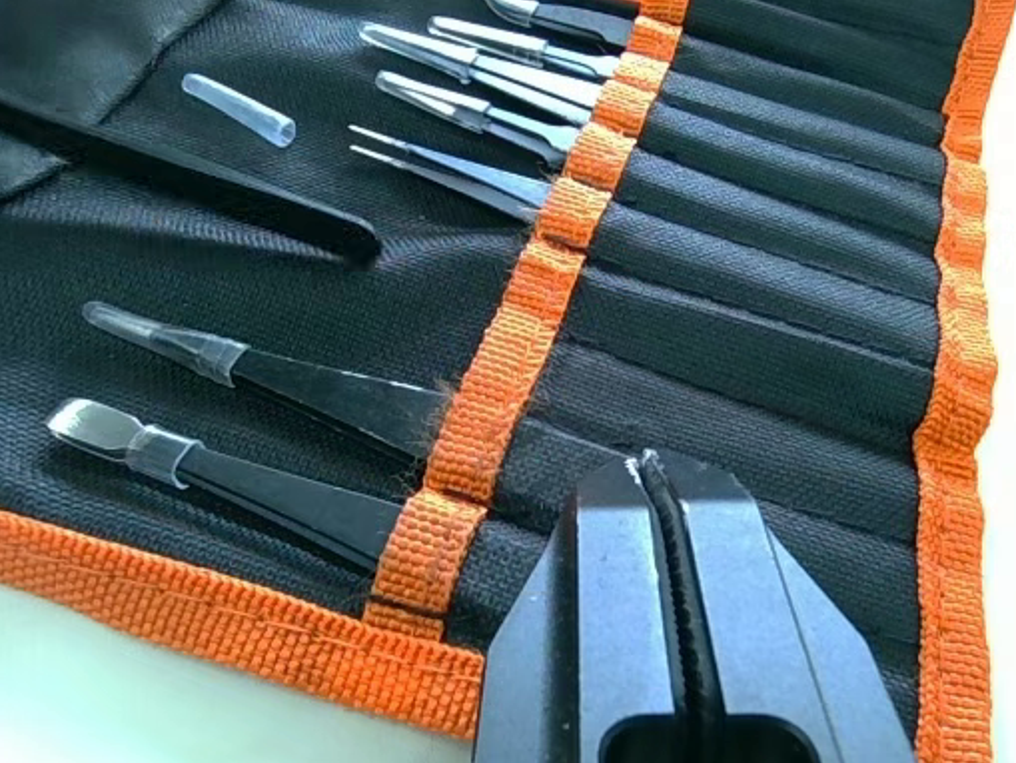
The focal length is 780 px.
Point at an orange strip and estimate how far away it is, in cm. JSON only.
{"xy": [200, 612], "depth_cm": 9.6}
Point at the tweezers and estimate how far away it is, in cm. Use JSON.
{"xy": [196, 180], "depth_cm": 12.6}
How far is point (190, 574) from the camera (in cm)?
9.7
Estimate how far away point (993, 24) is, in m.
0.172
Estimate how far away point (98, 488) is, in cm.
10.2
